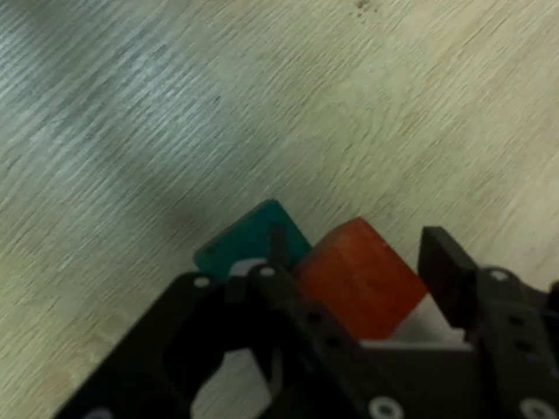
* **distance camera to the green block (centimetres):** 21
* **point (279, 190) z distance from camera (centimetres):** 27
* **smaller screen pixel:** can't see any smaller screen
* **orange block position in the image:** (365, 280)
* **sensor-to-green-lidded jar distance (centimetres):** green-lidded jar not found
